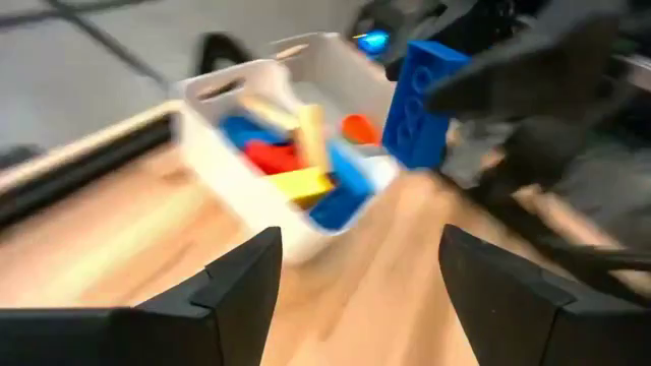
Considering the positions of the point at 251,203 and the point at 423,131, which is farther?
the point at 251,203

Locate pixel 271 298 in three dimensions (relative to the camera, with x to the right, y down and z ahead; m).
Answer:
(-0.016, 0.032, 0.092)

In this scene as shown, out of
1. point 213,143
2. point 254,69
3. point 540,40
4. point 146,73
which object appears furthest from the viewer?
point 146,73

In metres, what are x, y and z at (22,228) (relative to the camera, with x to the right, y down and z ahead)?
(-0.227, 0.031, 0.242)

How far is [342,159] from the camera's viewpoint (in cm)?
35.9

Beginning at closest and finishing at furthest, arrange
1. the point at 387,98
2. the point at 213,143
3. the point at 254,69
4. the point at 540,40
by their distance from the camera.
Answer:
the point at 540,40 < the point at 213,143 < the point at 254,69 < the point at 387,98

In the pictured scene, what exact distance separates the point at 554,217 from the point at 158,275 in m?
0.63

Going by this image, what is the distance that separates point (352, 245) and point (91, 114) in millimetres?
1399

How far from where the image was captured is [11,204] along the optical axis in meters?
0.23

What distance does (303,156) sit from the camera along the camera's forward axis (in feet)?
1.15

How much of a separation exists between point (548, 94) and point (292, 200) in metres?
0.20

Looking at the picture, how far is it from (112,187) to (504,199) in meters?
0.50

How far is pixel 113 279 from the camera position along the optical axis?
0.25 metres

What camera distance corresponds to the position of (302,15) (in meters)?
2.62

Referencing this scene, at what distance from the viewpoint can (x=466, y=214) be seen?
493mm

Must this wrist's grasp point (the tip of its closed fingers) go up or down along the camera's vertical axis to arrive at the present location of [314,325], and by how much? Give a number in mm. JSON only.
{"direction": "down", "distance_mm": 106}

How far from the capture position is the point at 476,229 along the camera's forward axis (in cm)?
48.1

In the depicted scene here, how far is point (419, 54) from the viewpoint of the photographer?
0.550 feet

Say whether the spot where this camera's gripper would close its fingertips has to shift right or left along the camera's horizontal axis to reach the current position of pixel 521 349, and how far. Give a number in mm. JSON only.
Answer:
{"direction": "right", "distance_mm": 30}

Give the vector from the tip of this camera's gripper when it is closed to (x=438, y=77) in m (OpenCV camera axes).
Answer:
(0.045, -0.073, 0.053)

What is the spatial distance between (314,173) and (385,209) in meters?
0.14

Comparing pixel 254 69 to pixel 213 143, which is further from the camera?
pixel 254 69

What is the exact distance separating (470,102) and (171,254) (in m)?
0.26

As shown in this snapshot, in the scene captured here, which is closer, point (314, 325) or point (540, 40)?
point (540, 40)

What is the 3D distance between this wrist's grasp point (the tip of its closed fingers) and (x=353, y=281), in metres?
0.24

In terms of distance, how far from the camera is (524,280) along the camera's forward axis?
0.07 metres

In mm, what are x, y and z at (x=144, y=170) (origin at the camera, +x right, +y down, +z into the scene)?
(-176, -15, 314)
